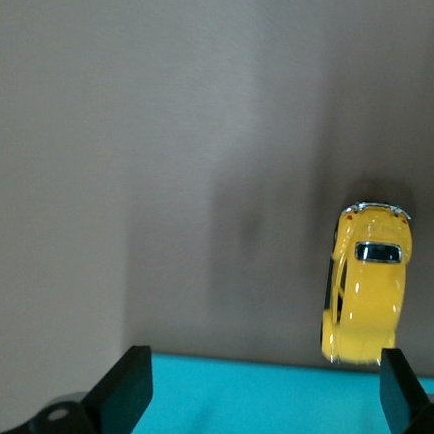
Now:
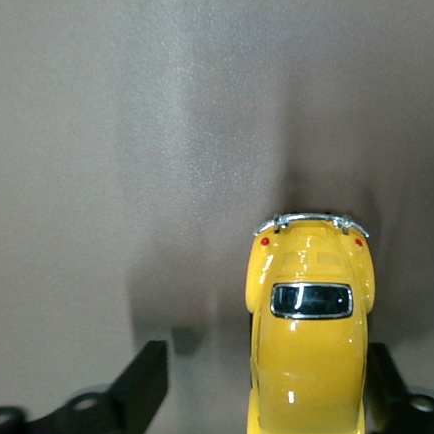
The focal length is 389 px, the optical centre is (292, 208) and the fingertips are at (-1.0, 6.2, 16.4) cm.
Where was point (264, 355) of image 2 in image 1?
[349, 280]
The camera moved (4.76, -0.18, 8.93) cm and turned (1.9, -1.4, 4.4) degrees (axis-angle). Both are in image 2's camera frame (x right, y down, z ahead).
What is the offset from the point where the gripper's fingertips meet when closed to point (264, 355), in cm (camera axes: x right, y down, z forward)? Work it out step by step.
In image 1: (349, 280)
Lens distortion: small
Without the rotation = (349, 280) rotated by (-1.9, 1.4, -4.4) degrees = (365, 289)
Shift in x = 365 - 264 = 101 px
Pixels from centre = 365 - 292 = 73 px
Depth = (focal length * move right - pixels from centre * move ahead) / shift = (389 * 4.76 - 73 * 8.93) / 101 = (1851.64 - 651.89) / 101 = 1199.75 / 101 = 11.9 cm
Right of the camera = (x - centre x) * depth / focal length = (264 - 292) * 11.9 / 389 = -0.9 cm
Down from the camera = (y - centre y) * depth / focal length = (355 - 208) * 11.9 / 389 = 4.5 cm
Offset = (right, down, depth) - fingertips = (-0.9, 4.5, 11.9) - (-1.0, 6.2, 16.4) = (0.1, -1.7, -4.5) cm
Between the fingers? no
